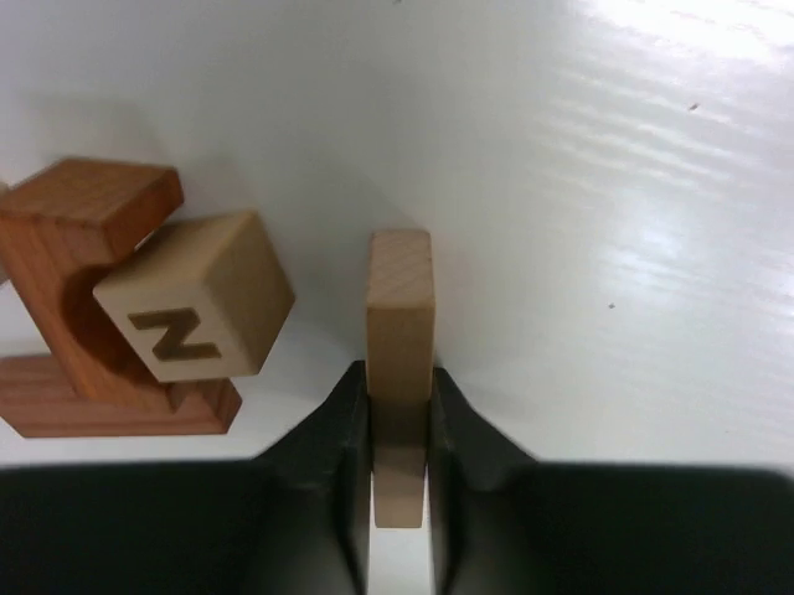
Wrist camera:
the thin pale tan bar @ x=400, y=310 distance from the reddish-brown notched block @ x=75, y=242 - 7cm
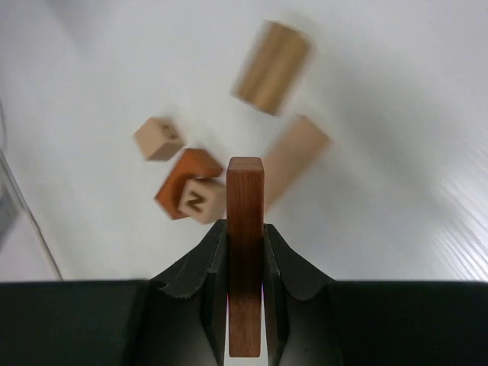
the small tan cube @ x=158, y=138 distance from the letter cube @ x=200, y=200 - 7cm
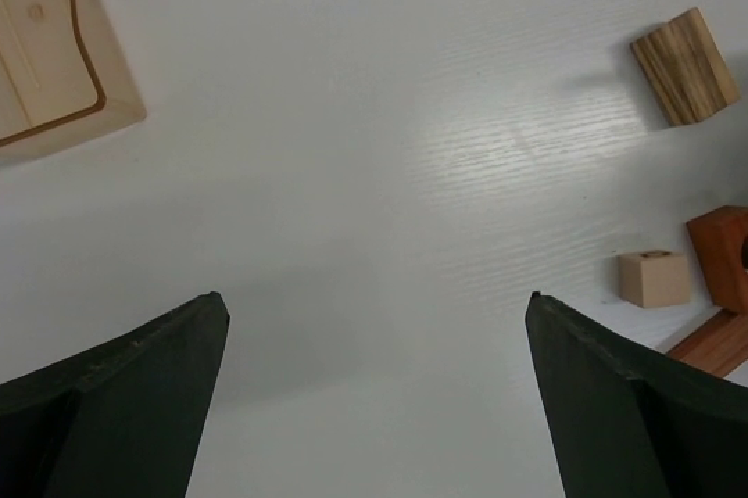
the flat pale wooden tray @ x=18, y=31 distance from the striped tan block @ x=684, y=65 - 38cm
